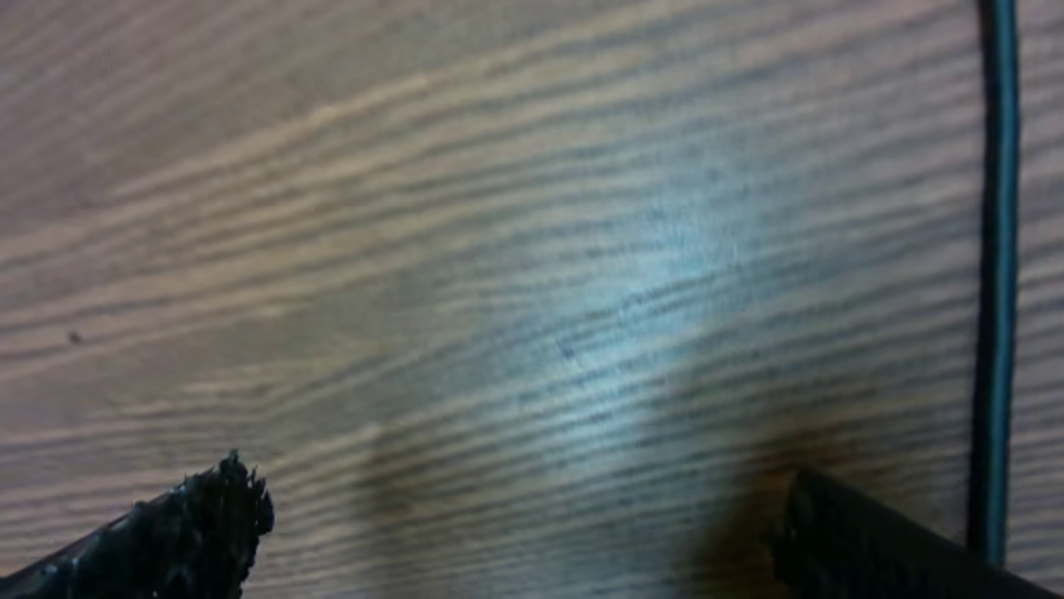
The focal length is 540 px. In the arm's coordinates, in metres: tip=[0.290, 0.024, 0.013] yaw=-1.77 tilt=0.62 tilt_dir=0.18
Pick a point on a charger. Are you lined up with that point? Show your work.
Charger: at (995, 250)
Going straight down, the gripper lands at: (555, 471)
Offset right in the image ≈ 0.085 m
Offset up in the image ≈ 0.044 m
Image right, in the arm's axes = (cos(yaw), sin(yaw)) = (cos(-1.77), sin(-1.77)) = (-0.198, -0.980)
Image up, in the arm's axes = (-sin(yaw), cos(yaw)) = (0.980, -0.198)
Move = offset right × image right + offset up × image up = 0.085 × (-0.198, -0.980) + 0.044 × (0.980, -0.198) = (0.026, -0.092) m
Goal = tip + move = (0.290, 0.024) + (0.026, -0.092) = (0.316, -0.068) m
Distance to move = √(0.026² + (-0.092)²) = 0.096 m
Lined up (within 0.02 m)? 0.096 ≥ 0.02, so no
